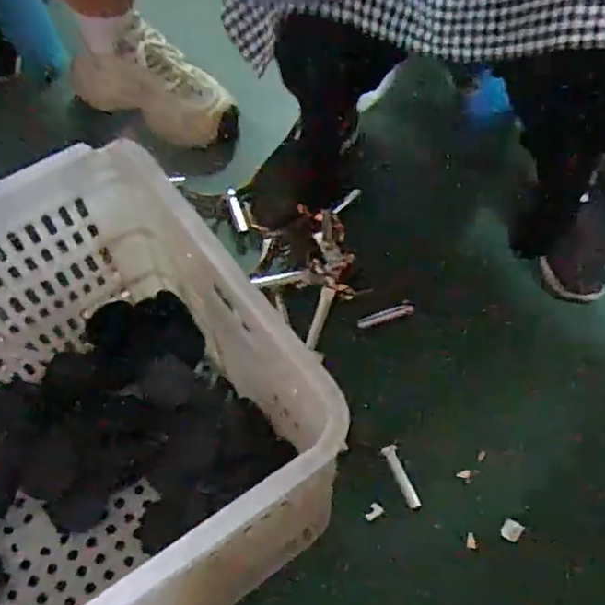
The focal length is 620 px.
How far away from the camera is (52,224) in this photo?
23.91 inches

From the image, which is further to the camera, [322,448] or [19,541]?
[19,541]

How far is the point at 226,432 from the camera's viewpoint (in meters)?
0.715

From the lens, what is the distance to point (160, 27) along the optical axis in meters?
0.969

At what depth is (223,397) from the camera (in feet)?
2.374

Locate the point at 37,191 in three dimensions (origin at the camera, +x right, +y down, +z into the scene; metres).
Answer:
(-0.239, -0.099, 0.572)

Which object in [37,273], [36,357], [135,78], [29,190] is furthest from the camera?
[135,78]

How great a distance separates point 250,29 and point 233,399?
0.390m

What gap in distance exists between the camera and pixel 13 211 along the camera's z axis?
0.568 m

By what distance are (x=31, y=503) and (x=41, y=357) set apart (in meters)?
0.161

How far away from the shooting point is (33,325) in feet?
2.250

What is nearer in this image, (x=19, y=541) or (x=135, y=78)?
(x=19, y=541)

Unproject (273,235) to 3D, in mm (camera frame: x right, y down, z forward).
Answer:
(-39, -92, 863)

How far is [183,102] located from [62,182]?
41.6cm

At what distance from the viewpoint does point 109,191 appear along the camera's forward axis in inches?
24.92

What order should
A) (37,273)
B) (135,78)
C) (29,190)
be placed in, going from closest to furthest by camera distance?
(29,190) → (37,273) → (135,78)

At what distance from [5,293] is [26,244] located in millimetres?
67

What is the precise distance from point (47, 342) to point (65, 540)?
21.7cm

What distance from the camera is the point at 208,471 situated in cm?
70.7

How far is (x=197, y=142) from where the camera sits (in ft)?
3.161

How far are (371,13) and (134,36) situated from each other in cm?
59.3

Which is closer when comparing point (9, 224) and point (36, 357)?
point (9, 224)

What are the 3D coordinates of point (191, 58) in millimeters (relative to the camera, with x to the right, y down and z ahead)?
(-178, -389, 1015)
